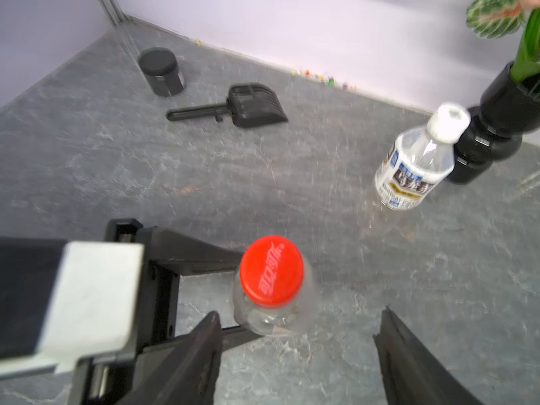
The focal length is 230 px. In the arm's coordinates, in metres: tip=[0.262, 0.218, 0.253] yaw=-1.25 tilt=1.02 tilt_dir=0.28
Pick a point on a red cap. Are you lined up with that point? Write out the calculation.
Red cap: pixel (271, 269)
Spot straight below the gripper: (286, 340)
Gap right in the image ≈ -0.013 m
Gap up in the image ≈ 0.020 m
Image right, in the arm's axes = (cos(yaw), sin(yaw)) = (cos(-1.25), sin(-1.25)) = (0.315, -0.949)
Image up, in the arm's axes = (-sin(yaw), cos(yaw)) = (0.949, 0.315)
Move = gap right × image right + gap up × image up = -0.013 × (0.315, -0.949) + 0.020 × (0.949, 0.315) = (0.015, 0.019) m
Target = tip + move = (0.262, 0.218) + (0.015, 0.019) = (0.277, 0.237) m
Length of the move = √(0.015² + 0.019²) = 0.024 m
Lined up (within 0.02 m)? 0.024 ≥ 0.02, so no
